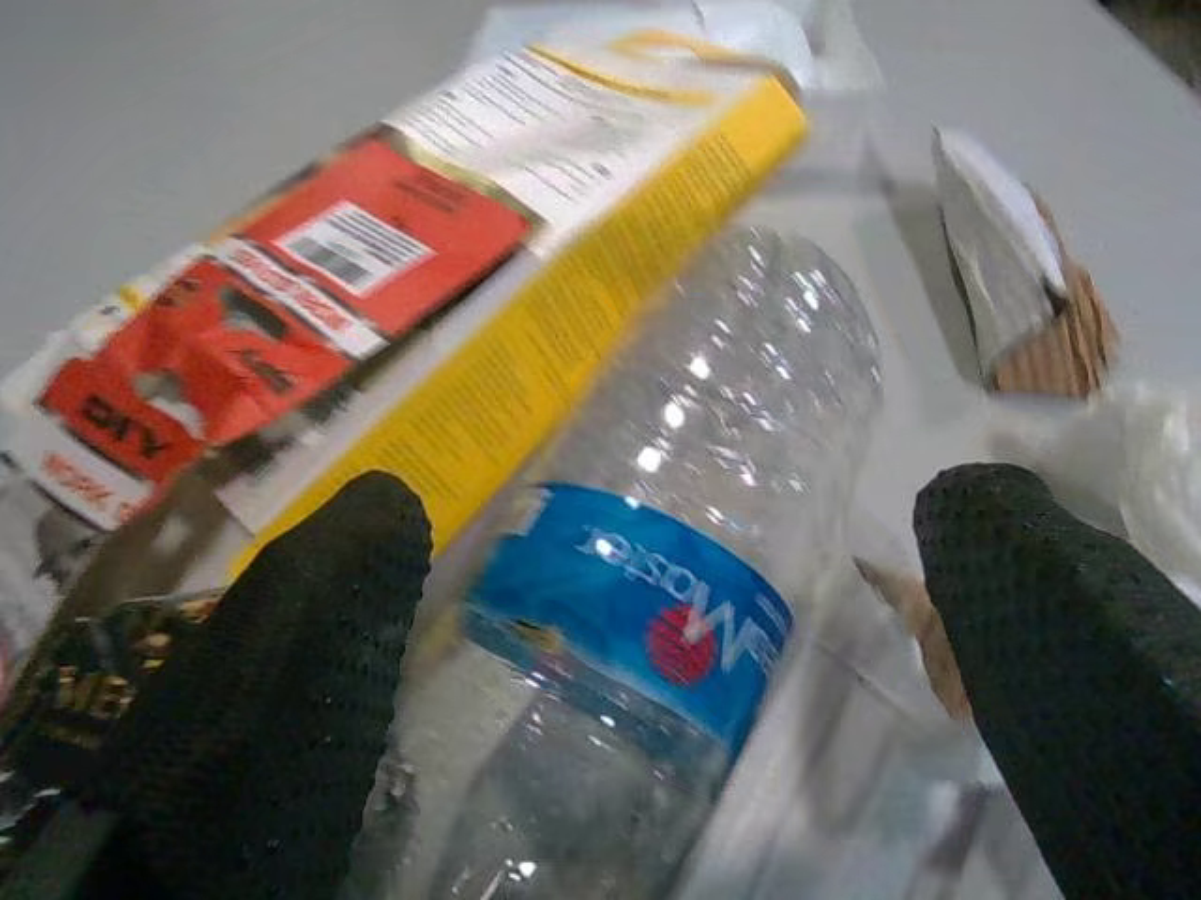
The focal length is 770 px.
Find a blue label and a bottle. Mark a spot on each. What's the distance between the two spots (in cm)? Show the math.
Blue label: pixel (644, 599), depth ~ 10.1 cm
Bottle: pixel (569, 741), depth ~ 9.7 cm
Difference across the image ~ 2.0 cm
Depth difference = 10.1 - 9.7 = 0.4 cm
Straight-line distance = sqrt(difference across the image**2 + depth difference**2) = sqrt(2.0**2 + 0.4**2) = 2.0 cm
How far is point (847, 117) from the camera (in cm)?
24.2
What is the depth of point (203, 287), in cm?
14.5
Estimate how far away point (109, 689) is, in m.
0.100
